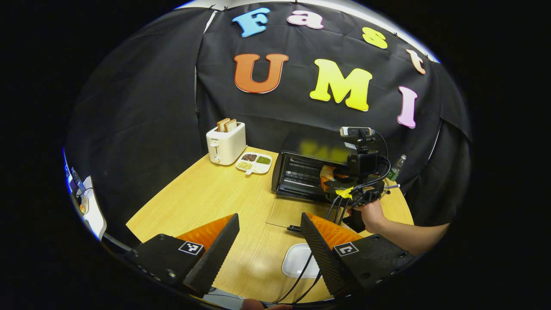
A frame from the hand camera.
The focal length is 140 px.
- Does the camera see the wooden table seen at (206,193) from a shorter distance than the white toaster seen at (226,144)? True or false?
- true
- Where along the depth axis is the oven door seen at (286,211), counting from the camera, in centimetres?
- roughly 40.7 centimetres
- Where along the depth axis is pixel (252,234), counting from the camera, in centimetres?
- roughly 32.4 centimetres
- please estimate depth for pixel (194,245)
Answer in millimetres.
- roughly 64 millimetres
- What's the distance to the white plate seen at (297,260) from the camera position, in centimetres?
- roughly 24.9 centimetres
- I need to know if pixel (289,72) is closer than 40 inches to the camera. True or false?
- true
